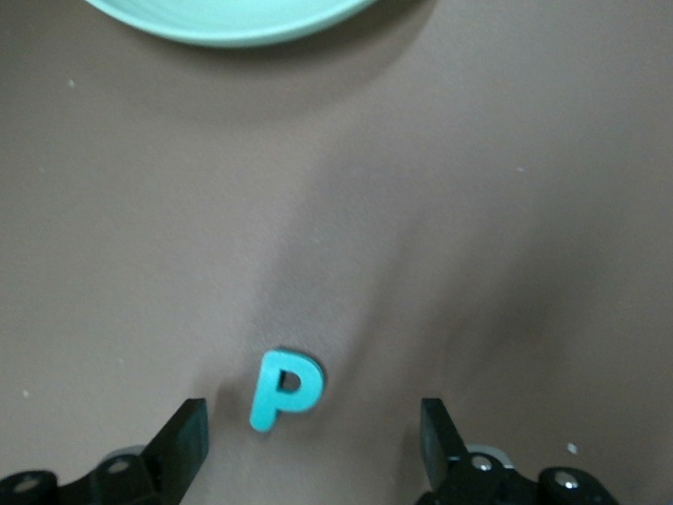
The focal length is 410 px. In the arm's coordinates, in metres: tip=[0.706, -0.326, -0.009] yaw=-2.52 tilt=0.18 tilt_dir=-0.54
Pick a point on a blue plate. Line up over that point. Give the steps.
Blue plate: pixel (218, 23)
Where the gripper would land: (314, 410)
Gap right in the image ~ -0.040 m
Gap up in the image ~ 0.164 m
Image right, in the arm's axes = (cos(yaw), sin(yaw)) = (cos(-2.52), sin(-2.52)) = (-0.813, -0.582)
Image up, in the arm's axes = (-sin(yaw), cos(yaw)) = (0.582, -0.813)
Move = gap right * image right + gap up * image up = -0.040 * (-0.813, -0.582) + 0.164 * (0.582, -0.813) = (0.128, -0.110) m
Goal = tip + move = (0.706, -0.326) + (0.128, -0.110) = (0.834, -0.436) m
Length of the move = sqrt(0.128**2 + (-0.110)**2) = 0.169 m
Lined up before moving (within 0.02 m)? 0.169 >= 0.02, so no
